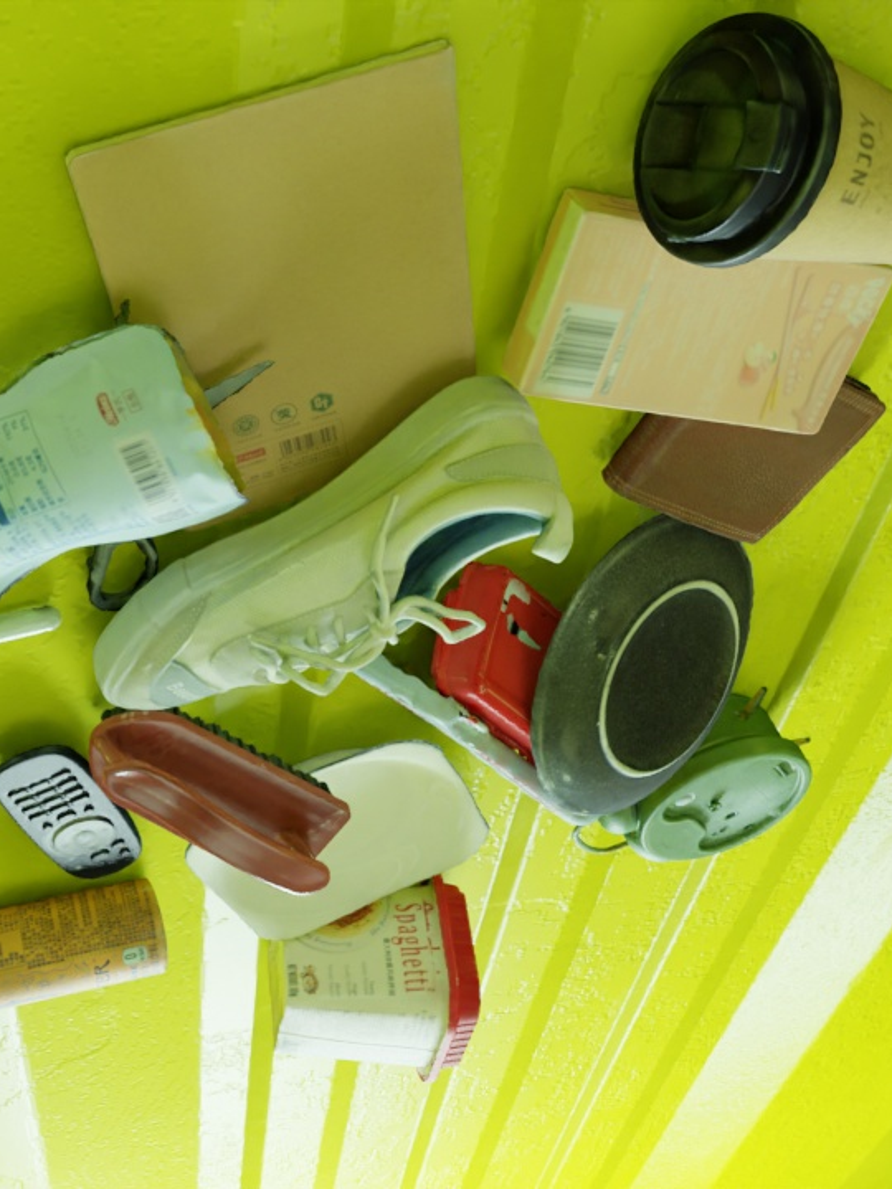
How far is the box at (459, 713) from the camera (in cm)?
84.2
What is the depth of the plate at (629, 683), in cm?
81.4
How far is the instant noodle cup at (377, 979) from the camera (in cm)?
99.7
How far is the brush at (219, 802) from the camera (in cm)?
78.6
